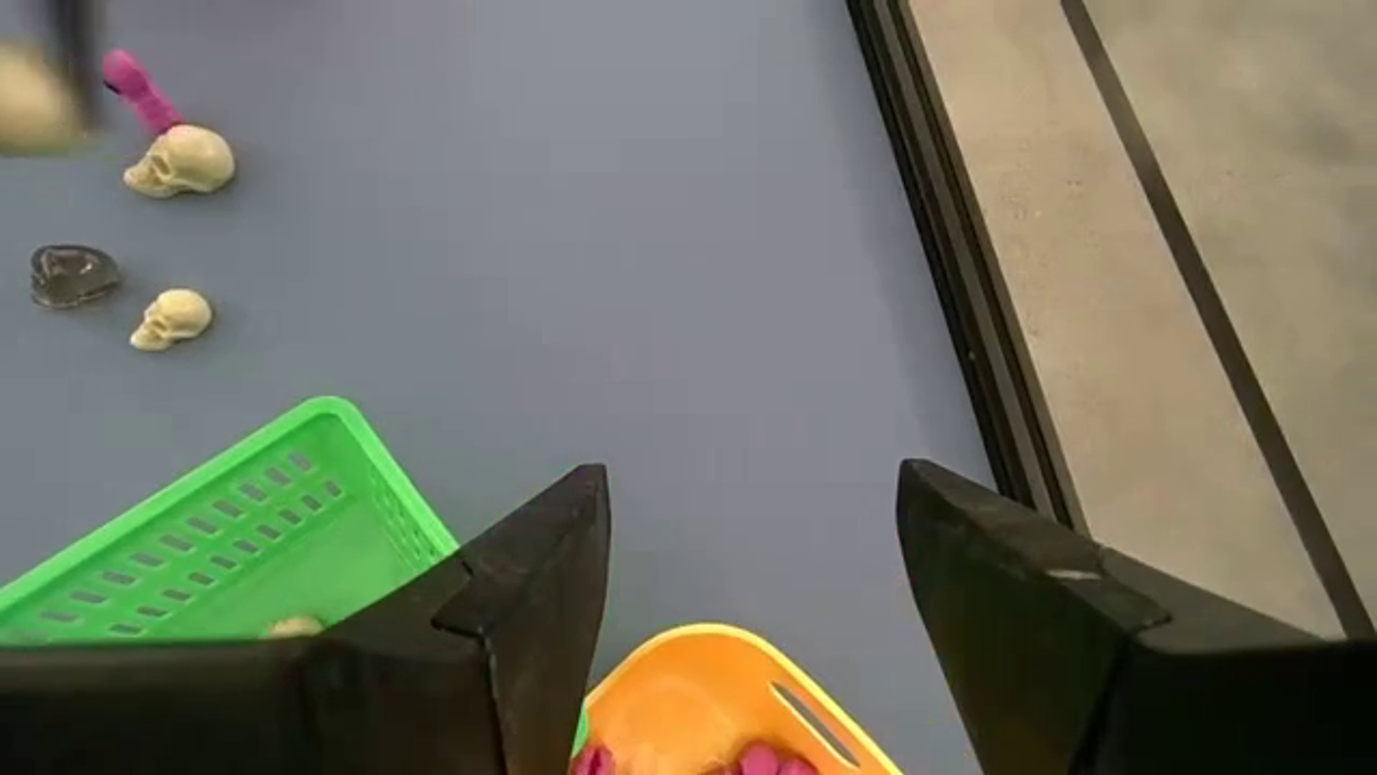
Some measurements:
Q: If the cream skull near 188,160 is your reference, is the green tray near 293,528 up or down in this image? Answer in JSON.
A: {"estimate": "down"}
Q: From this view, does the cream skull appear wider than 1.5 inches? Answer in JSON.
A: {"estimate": false}
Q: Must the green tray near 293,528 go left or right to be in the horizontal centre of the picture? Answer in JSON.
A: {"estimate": "right"}
